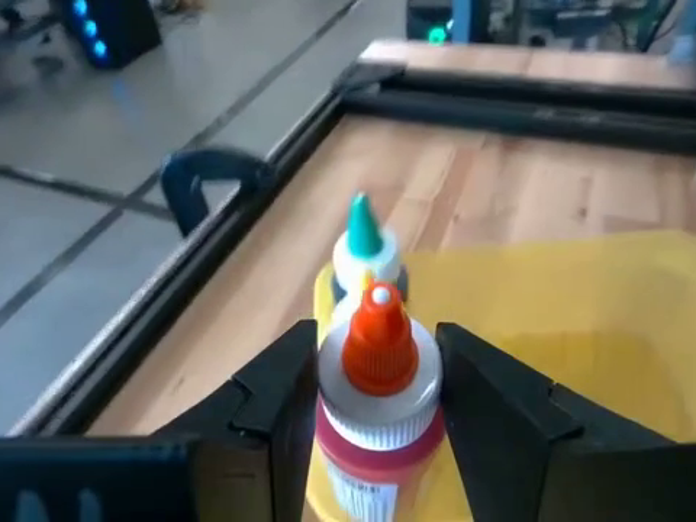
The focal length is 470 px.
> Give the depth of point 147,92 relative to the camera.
Estimated at 269.5 cm.
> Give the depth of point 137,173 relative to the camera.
Estimated at 206.7 cm.
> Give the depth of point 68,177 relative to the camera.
Estimated at 210.9 cm.
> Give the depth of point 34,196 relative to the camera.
Estimated at 201.8 cm.
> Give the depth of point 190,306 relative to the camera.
Estimated at 31.9 cm.
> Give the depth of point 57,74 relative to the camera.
Estimated at 300.5 cm.
